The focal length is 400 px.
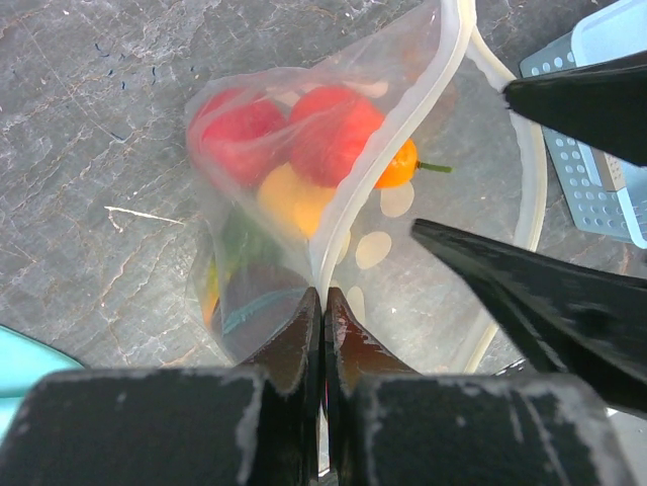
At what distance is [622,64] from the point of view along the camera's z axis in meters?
0.131

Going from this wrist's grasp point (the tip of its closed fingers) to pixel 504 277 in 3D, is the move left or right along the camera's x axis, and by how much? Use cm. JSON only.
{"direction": "right", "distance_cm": 5.6}

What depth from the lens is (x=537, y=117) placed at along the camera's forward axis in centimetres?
16.3

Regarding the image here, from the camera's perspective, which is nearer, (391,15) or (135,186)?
(135,186)

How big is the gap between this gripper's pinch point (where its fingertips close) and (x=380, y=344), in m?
0.061

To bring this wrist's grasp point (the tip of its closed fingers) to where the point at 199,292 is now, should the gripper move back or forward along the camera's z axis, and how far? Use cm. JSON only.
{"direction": "forward", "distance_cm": 21.4}

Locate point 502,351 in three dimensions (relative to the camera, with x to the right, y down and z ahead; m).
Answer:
(0.192, 0.121, 0.435)

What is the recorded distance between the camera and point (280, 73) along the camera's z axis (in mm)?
351

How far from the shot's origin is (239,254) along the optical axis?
351 millimetres

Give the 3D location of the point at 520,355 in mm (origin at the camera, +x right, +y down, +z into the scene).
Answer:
(214, 128, 441)

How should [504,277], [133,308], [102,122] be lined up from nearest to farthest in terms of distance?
[504,277] → [102,122] → [133,308]

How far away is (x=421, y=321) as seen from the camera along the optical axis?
410 millimetres

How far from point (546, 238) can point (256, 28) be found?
0.362 metres

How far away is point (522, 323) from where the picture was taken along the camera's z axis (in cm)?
13.4

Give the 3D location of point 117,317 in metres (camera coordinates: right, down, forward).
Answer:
(-0.190, 0.067, 0.352)

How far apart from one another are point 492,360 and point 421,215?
0.185 meters

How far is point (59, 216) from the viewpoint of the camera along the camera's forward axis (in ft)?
1.089

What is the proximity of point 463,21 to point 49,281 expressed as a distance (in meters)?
0.369

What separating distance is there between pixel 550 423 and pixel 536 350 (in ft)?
0.391

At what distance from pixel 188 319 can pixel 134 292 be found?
0.053 metres

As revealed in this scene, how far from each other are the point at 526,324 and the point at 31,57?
0.396m

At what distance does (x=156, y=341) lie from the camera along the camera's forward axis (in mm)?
361

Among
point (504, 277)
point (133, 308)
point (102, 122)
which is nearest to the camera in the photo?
point (504, 277)

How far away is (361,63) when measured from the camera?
0.355 m

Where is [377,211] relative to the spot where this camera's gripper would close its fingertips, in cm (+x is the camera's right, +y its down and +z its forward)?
(4.9, -4.9, 23.4)

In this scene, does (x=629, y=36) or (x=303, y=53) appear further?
(x=629, y=36)
